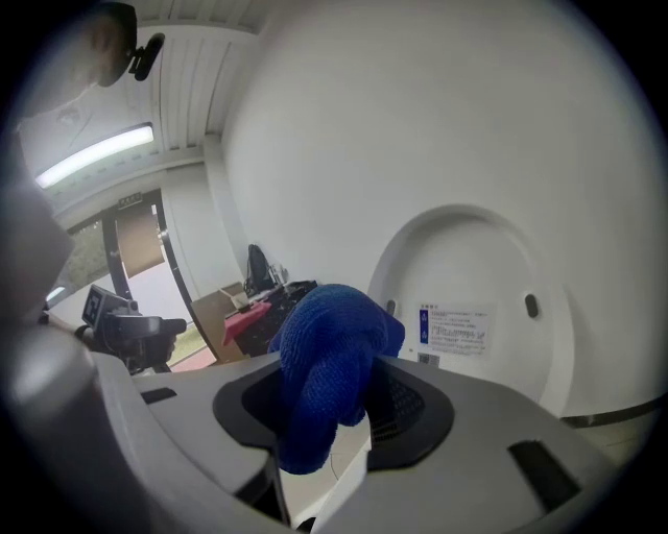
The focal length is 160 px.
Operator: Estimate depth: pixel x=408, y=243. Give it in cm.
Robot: That's 28.4 cm.
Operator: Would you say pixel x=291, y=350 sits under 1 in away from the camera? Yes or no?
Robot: no
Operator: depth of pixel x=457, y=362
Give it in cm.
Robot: The camera is 24.8 cm from pixel x=457, y=362.
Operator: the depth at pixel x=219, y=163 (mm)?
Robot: Somewhere near 1275 mm.
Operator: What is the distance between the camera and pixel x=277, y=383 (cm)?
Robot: It's about 7.1 cm away.
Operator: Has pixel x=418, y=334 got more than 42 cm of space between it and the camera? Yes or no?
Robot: no
